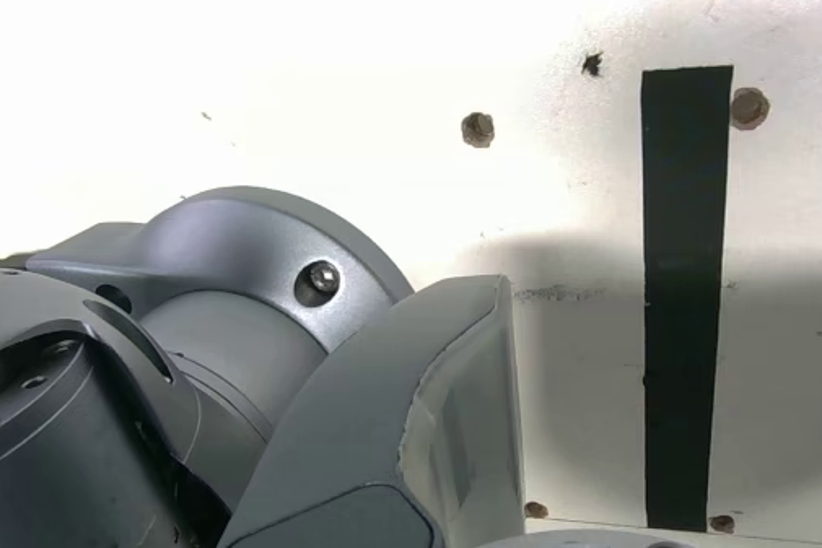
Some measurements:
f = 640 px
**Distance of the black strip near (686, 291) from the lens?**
approx. 17.2 centimetres

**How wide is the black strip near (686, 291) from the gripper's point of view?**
approx. 2.0 centimetres

